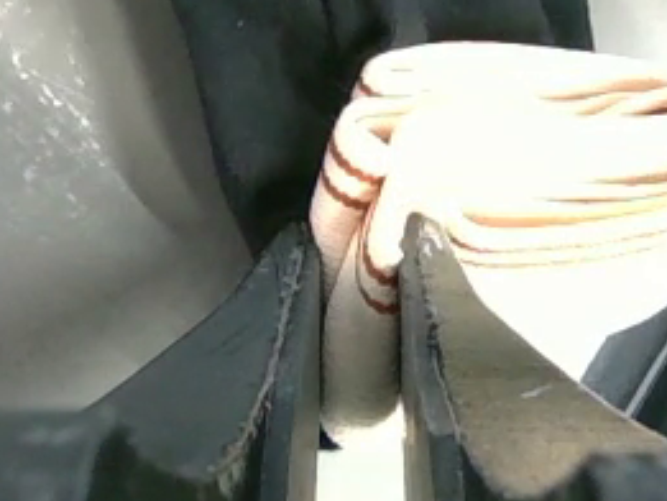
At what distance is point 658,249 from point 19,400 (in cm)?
9.7

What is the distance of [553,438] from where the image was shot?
7.5cm

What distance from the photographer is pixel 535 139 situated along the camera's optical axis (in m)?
0.147

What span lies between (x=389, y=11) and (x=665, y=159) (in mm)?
48

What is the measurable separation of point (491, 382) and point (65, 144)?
73 millimetres

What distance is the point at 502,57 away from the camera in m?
0.151

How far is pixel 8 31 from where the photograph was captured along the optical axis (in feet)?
0.423

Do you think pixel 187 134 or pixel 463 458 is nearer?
pixel 463 458

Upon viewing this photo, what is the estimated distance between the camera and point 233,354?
9.6 centimetres

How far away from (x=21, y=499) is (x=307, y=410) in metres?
0.073

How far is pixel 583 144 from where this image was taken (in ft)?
0.488

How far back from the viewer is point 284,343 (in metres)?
0.100

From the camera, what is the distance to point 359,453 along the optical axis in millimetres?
175

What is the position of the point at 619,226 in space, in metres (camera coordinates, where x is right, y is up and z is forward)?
(0.044, 0.004, 0.152)

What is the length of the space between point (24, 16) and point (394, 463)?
0.098 metres

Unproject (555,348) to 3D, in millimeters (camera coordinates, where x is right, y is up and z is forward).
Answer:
(35, -15, 161)

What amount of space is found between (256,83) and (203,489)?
103 mm

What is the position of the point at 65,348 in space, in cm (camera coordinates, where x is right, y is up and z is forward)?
(-3.7, -1.3, 14.0)

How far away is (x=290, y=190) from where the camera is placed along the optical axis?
0.483ft
